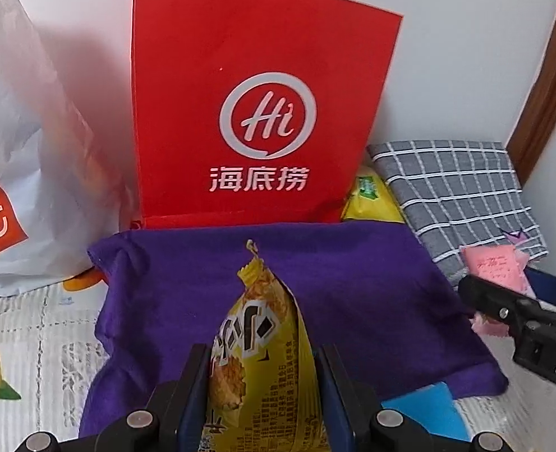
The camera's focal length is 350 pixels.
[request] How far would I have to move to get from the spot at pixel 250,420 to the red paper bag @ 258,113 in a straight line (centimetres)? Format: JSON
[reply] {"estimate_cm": 24.3}
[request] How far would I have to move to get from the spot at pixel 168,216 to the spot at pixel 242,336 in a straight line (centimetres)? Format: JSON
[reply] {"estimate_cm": 25.9}
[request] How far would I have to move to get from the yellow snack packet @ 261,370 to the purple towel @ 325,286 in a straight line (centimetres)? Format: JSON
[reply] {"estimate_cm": 26.8}
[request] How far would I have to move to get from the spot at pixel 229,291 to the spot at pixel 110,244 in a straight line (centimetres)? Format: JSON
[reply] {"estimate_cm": 12.2}
